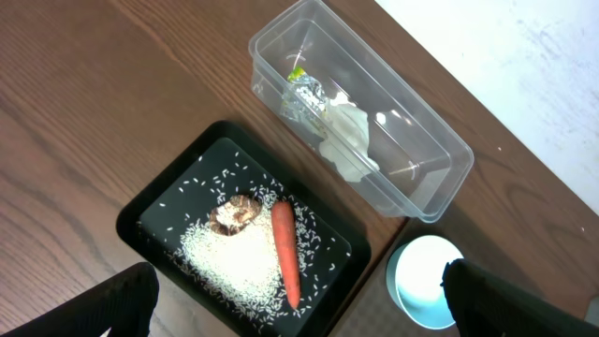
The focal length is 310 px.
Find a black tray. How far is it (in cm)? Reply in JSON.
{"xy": [226, 146], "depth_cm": 41.7}
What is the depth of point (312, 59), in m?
0.478
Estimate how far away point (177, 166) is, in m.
0.387
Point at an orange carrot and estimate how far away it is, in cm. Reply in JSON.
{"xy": [284, 224], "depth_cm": 38.8}
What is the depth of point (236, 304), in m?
0.377
